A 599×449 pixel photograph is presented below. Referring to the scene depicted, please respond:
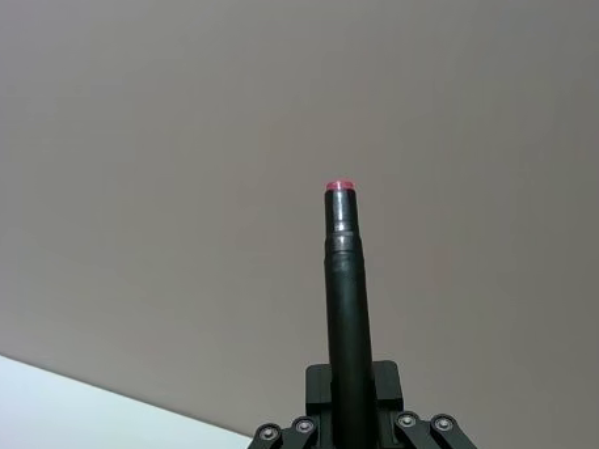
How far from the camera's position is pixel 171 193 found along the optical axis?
1.449 ft

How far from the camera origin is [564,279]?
0.321 metres

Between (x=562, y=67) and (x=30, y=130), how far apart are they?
445mm

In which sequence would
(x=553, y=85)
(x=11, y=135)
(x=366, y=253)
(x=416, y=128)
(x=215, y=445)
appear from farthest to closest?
(x=11, y=135)
(x=215, y=445)
(x=366, y=253)
(x=416, y=128)
(x=553, y=85)

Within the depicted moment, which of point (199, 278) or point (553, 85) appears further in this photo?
point (199, 278)

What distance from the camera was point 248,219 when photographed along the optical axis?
41.5 centimetres

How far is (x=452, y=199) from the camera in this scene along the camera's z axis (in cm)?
34.4

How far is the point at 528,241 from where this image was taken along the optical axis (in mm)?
327

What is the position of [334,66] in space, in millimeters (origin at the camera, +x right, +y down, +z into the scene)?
(25, -112, 362)

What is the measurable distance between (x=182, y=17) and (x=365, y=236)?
220 mm

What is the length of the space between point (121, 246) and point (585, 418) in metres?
0.395

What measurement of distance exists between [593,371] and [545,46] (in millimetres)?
211

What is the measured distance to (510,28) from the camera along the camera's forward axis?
1.016 feet

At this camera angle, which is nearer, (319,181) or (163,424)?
(319,181)

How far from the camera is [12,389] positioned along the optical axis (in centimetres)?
48.2

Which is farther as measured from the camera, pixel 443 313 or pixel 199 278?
pixel 199 278

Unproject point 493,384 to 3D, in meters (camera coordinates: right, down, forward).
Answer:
(0.137, 0.113, 0.354)

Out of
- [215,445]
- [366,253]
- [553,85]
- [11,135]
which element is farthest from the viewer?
[11,135]

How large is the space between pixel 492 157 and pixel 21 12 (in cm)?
41.4

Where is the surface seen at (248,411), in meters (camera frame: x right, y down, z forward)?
(-0.044, 0.162, 0.449)

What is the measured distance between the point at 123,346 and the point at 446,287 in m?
0.310

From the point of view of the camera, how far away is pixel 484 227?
338 mm

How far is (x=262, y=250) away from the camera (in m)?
0.415
